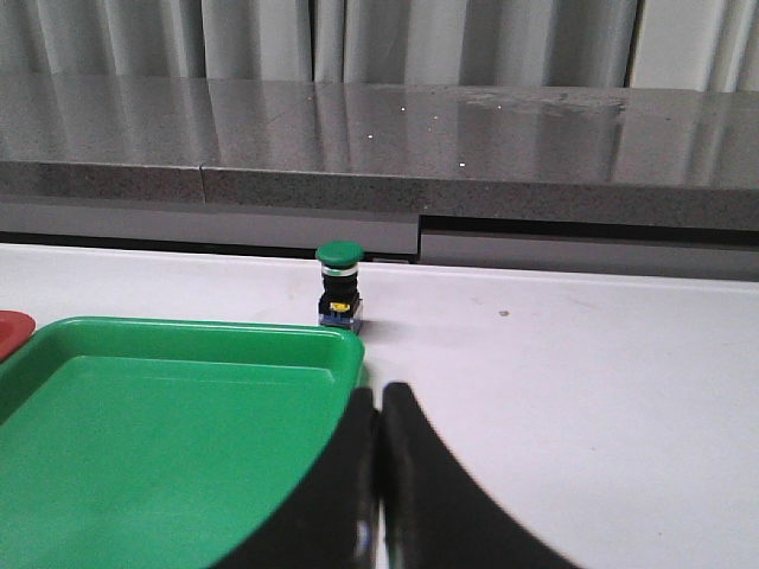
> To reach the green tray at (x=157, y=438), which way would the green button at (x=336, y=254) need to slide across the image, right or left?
left
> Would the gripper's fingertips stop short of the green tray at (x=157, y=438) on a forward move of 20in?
no
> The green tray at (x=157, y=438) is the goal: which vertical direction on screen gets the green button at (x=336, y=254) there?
down
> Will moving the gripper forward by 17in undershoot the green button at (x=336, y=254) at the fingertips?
no
